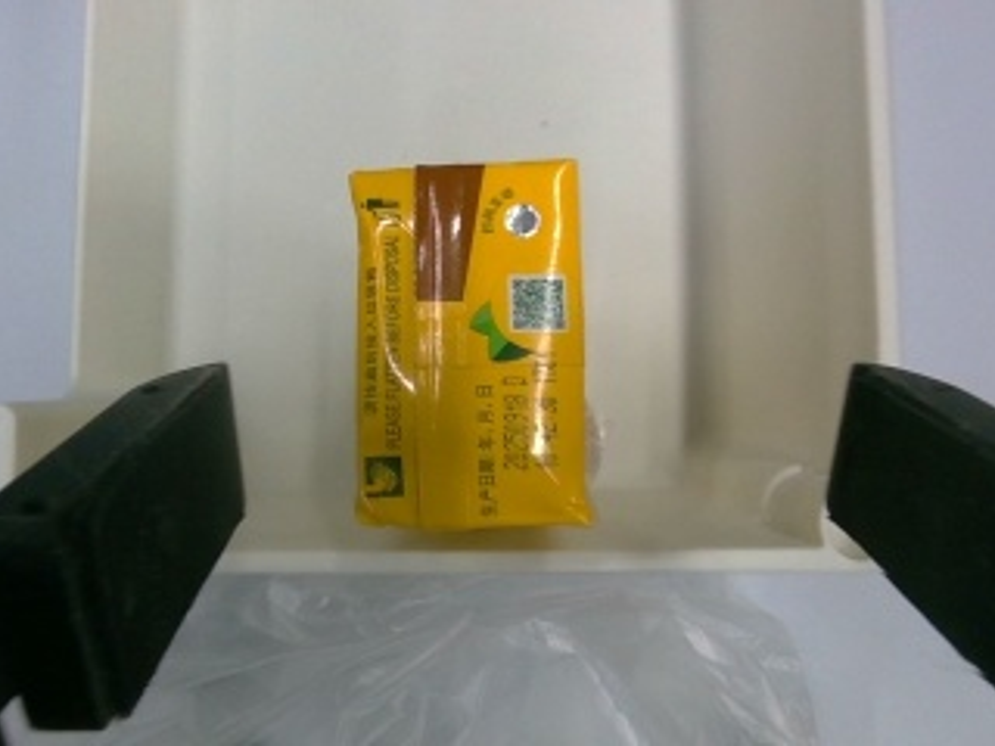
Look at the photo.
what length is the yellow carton 6.1 centimetres
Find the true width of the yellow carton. 3.7 centimetres
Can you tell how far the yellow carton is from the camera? 11.3 centimetres
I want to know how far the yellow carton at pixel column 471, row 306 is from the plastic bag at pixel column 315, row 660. 14.1 centimetres
